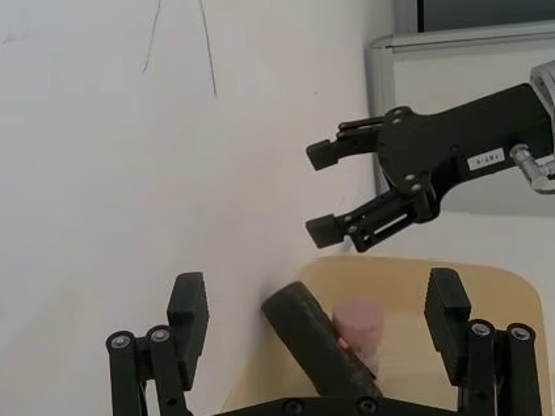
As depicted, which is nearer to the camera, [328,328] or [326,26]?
[328,328]

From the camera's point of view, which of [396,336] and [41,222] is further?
[396,336]

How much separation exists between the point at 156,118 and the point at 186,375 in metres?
0.210

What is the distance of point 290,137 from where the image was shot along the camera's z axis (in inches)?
20.82

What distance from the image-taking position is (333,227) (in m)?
0.334

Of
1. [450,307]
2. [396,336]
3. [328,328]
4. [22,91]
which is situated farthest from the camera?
[396,336]

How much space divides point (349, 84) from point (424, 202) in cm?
45.9

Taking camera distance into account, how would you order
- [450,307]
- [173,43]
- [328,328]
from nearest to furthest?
[450,307], [173,43], [328,328]

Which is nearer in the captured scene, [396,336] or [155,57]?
[155,57]

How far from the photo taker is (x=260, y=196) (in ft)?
1.547

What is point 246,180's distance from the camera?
1.458 ft

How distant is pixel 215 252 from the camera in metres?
0.406

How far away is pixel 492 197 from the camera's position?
30.71 inches

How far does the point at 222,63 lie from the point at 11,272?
0.730 ft

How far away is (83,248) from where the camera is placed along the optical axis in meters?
0.275

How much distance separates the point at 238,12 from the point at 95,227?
0.215 m

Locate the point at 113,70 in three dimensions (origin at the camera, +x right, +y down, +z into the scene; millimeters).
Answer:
(-88, -74, 287)

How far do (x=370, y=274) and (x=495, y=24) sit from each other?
24.17 inches

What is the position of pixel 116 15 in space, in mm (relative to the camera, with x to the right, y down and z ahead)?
(-86, -103, 286)

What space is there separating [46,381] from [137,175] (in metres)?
0.124

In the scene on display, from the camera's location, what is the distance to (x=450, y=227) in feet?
2.467

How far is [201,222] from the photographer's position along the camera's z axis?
382 mm

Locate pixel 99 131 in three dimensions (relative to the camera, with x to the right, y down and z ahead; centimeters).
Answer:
(-9.4, -4.0, 28.0)
